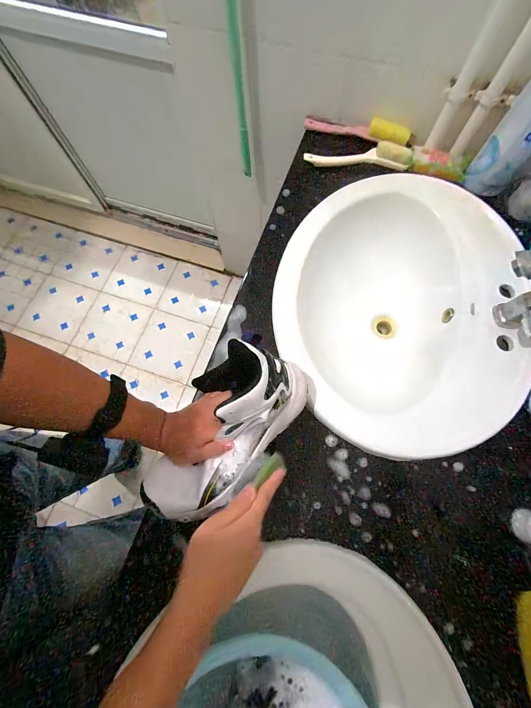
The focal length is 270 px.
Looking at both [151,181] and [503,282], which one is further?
[151,181]

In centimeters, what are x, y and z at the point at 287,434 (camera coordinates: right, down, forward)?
(3.4, 12.4, 42.3)

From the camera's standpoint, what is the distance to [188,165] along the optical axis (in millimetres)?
1145

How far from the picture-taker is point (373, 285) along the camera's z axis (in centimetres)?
61.8

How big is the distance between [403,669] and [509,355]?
469 millimetres

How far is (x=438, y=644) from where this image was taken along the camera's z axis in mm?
339

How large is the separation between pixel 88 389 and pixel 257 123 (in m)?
0.948

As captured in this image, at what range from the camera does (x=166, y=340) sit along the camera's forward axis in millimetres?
1320

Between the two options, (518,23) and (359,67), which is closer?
(518,23)

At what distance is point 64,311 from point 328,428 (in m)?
1.505

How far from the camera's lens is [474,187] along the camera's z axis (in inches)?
20.88

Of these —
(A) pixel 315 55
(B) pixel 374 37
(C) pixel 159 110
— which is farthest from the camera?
(C) pixel 159 110

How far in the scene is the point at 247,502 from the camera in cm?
31.0

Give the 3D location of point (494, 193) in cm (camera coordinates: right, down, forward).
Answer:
(43.4, -30.5, 51.9)

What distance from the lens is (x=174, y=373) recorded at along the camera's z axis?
1.281 m

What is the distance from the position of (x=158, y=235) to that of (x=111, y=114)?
19.62 inches

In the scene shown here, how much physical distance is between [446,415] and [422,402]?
0.123 ft

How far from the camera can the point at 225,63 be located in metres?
0.682

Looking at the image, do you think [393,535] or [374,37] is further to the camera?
[374,37]

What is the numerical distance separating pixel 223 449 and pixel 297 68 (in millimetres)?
858

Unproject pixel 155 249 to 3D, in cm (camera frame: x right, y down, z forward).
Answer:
(-58.0, -55.1, 144.1)

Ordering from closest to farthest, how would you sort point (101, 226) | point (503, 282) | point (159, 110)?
point (503, 282) → point (159, 110) → point (101, 226)

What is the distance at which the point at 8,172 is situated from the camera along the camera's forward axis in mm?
1417
